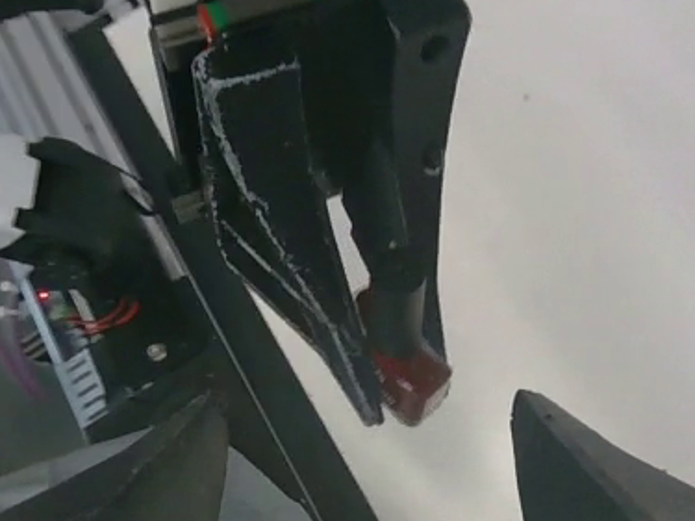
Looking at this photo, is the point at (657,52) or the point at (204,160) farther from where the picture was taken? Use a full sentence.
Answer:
Between the point at (657,52) and the point at (204,160), the object deeper in the scene is the point at (657,52).
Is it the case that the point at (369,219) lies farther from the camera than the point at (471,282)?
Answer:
no
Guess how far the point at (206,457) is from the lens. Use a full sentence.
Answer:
Looking through the camera, the point at (206,457) is about 12.9 cm away.
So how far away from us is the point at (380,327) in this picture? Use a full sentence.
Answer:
The distance from the camera to the point at (380,327) is 20.8 cm.
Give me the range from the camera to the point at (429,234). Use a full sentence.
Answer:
Judging by eye, the point at (429,234) is 21.3 cm from the camera.
